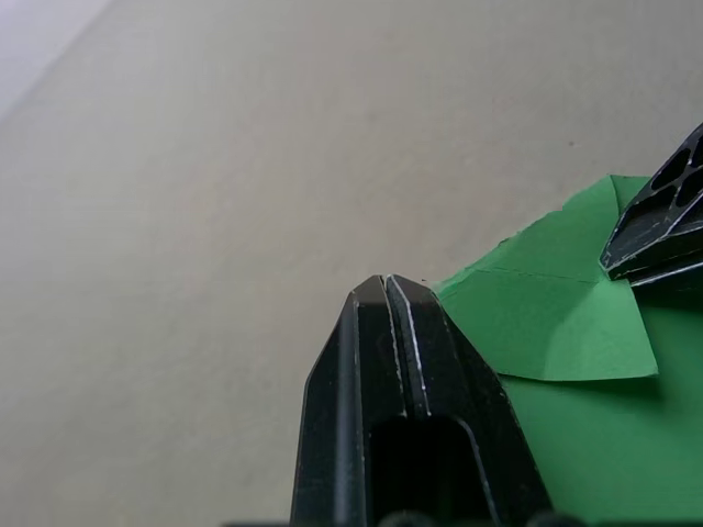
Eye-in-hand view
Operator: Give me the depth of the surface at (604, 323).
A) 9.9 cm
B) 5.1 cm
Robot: A) 9.9 cm
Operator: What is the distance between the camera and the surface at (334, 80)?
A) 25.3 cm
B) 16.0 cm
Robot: B) 16.0 cm
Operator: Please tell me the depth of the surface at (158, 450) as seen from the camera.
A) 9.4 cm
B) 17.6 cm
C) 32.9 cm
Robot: A) 9.4 cm
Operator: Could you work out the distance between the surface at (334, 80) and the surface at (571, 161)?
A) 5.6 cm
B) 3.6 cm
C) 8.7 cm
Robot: C) 8.7 cm
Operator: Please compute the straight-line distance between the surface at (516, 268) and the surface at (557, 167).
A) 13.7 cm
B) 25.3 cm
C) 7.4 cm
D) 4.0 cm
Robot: D) 4.0 cm
